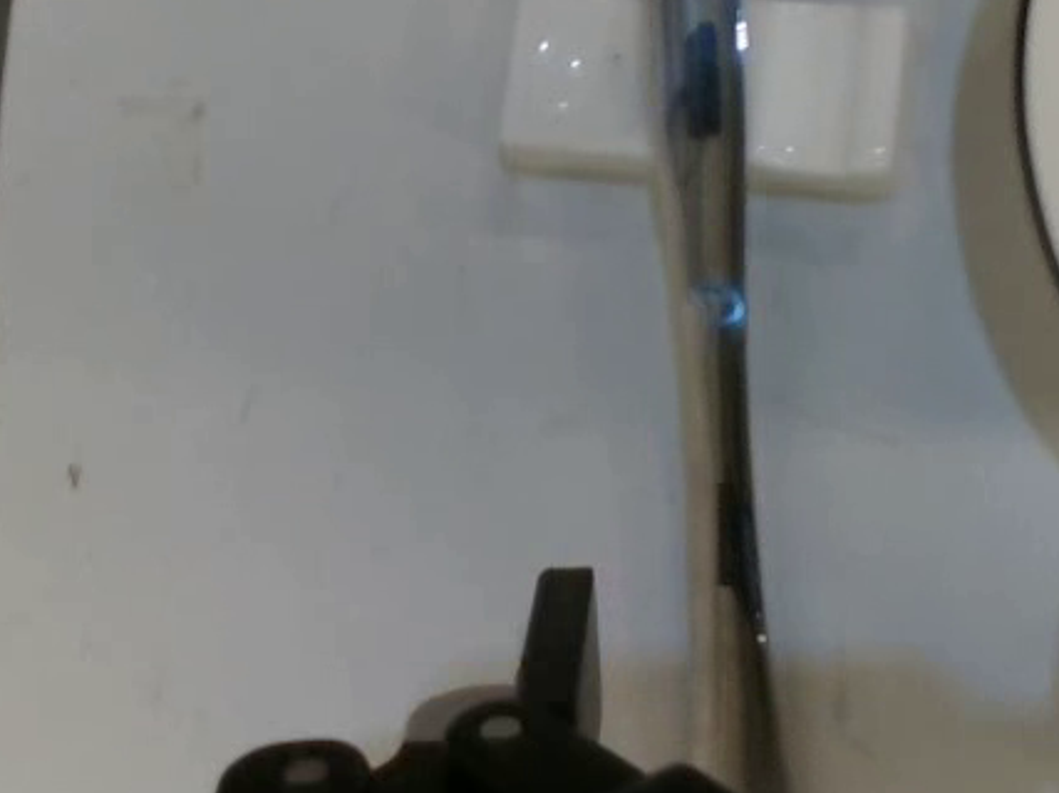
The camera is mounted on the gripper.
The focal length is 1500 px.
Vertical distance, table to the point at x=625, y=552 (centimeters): 0.0
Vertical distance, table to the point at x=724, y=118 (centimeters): 1.5
